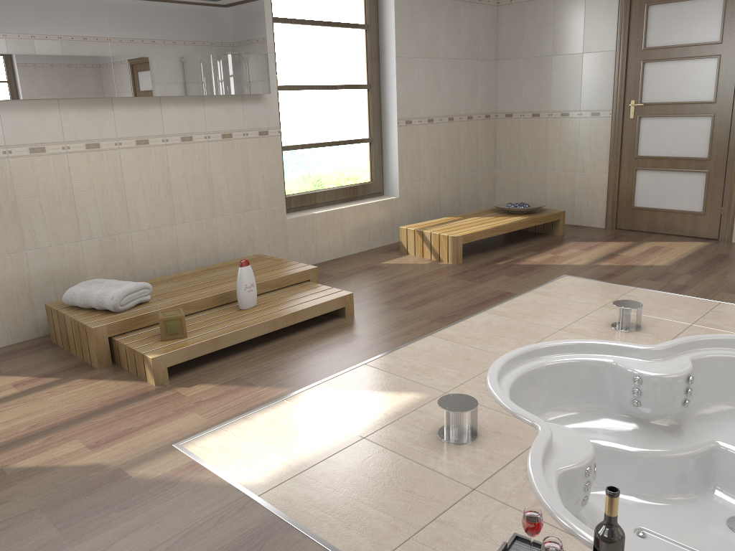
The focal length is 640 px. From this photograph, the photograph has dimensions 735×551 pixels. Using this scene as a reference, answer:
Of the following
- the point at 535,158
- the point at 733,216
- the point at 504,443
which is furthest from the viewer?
the point at 535,158

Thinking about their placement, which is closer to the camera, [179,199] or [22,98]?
[22,98]

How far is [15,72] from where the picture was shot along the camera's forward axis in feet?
10.7

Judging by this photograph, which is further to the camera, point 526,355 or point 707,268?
point 707,268

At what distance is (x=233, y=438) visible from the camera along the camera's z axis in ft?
7.96

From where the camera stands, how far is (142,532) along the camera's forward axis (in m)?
1.91

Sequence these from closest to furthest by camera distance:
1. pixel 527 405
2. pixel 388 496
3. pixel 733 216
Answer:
1. pixel 388 496
2. pixel 527 405
3. pixel 733 216

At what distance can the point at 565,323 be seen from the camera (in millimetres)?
3514

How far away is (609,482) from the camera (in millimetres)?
3057

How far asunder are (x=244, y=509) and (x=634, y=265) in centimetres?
359

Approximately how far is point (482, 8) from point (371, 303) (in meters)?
3.57

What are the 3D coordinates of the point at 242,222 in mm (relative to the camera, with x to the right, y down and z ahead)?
(-878, -377, 4485)

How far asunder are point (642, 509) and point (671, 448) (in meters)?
0.31

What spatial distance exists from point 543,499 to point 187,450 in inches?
49.9

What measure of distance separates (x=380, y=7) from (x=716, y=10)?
2639mm

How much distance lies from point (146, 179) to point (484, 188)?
3.67m

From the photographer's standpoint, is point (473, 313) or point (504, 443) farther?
point (473, 313)

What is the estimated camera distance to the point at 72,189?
362 centimetres

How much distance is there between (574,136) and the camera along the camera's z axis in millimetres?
5954

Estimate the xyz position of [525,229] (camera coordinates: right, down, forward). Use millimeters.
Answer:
(1484, -427, 5967)

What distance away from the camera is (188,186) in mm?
4140

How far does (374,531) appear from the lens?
1.87 m

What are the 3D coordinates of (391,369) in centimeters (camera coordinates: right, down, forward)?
(11, 44, 300)
